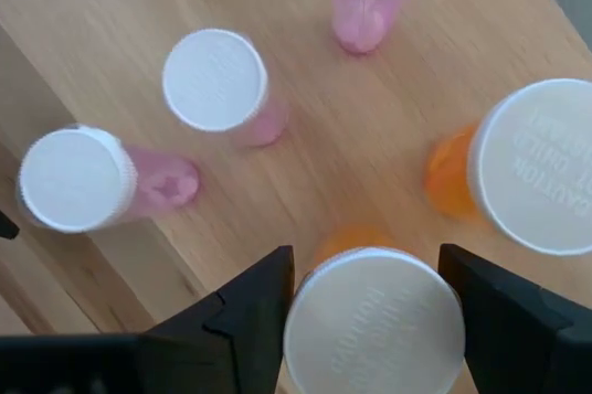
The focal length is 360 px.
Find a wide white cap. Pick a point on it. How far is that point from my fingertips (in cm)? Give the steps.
Where the fingertips would meet: at (373, 259), depth ≈ 10.9 cm
Wide white cap: at (214, 75), depth ≈ 9.0 cm
Forward = object depth − fingertip depth = 9.0 − 10.9 = -1.9 cm
Right of the fingertips ≈ -4.2 cm
Down from the fingertips ≈ -5.0 cm
Total distance = √(forward² + right² + down²) = √((-1.9)² + (-4.2)² + (-5.0)²) = 6.8 cm
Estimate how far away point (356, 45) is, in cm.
14.6
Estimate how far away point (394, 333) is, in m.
0.08
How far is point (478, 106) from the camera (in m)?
0.15
